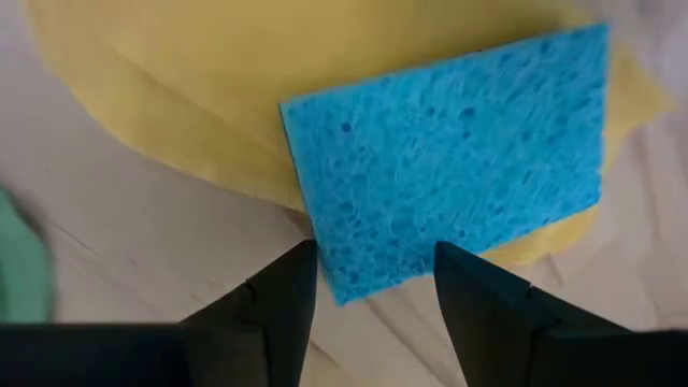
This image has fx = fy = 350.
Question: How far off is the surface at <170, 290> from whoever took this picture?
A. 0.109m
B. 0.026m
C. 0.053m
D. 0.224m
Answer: A.

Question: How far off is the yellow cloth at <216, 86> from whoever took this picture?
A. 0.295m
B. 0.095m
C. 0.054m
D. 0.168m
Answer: B.

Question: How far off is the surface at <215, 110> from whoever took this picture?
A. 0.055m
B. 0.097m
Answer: B.

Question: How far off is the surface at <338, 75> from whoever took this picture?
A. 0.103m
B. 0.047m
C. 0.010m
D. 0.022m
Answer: A.

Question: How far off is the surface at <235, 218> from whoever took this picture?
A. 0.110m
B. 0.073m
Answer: A.

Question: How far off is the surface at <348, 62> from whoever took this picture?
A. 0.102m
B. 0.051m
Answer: A.

